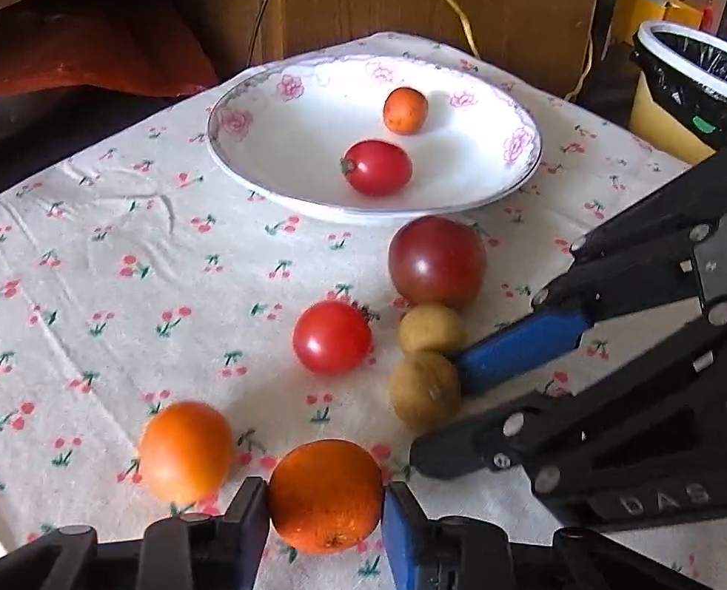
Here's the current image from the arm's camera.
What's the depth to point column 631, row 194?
Roughly 30.6 cm.
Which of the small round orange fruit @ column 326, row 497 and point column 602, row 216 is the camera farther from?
Point column 602, row 216.
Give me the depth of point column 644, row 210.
Roughly 16.9 cm.
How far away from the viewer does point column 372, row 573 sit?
Roughly 15.2 cm.
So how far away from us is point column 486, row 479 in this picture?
Roughly 17.9 cm.
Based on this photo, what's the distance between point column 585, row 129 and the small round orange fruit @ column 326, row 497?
Roughly 32.7 cm.
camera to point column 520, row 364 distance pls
Roughly 18.4 cm.
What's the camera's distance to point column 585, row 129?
Roughly 35.9 cm.
